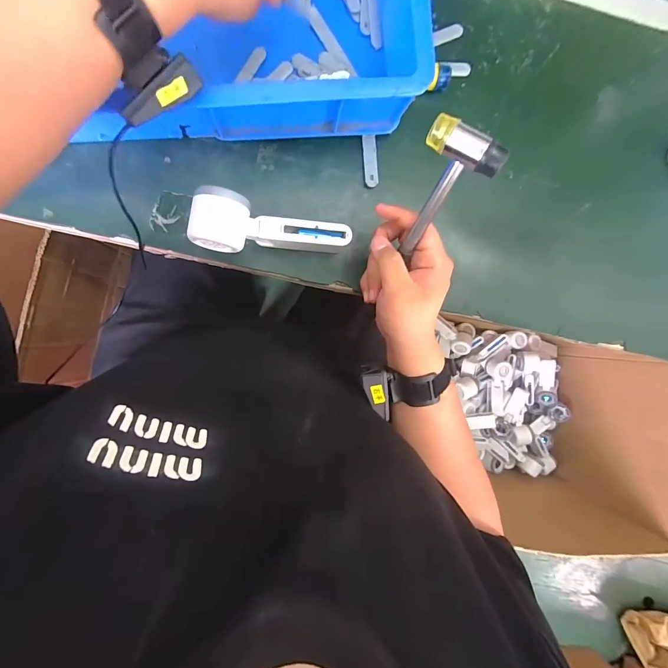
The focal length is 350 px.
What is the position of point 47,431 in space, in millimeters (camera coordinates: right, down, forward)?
(-147, 50, 173)

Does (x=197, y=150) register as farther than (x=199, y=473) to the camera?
Yes

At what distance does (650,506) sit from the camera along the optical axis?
0.914 meters

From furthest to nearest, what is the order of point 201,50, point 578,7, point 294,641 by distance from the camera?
1. point 578,7
2. point 201,50
3. point 294,641

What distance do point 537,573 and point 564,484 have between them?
412mm

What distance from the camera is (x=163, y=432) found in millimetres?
228

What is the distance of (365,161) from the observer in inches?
15.92

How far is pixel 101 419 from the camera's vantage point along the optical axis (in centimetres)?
20.2

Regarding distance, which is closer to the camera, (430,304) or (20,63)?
(20,63)

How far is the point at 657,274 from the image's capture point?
0.509 meters

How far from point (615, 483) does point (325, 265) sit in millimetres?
1119

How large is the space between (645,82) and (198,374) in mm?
631

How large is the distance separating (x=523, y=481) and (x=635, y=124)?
3.420 ft

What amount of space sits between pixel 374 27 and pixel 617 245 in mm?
440

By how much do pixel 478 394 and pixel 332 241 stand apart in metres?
0.877

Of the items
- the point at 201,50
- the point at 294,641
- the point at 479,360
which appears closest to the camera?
the point at 294,641

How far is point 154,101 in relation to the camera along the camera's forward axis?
26.7cm

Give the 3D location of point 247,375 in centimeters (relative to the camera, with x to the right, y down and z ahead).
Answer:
(-8.6, 4.1, 34.2)

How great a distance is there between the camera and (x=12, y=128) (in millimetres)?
228

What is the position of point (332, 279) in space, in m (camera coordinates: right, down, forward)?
(-0.002, -0.065, 0.402)

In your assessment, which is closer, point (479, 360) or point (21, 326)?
point (21, 326)

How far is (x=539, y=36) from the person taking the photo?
427 millimetres

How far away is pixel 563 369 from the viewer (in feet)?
3.916
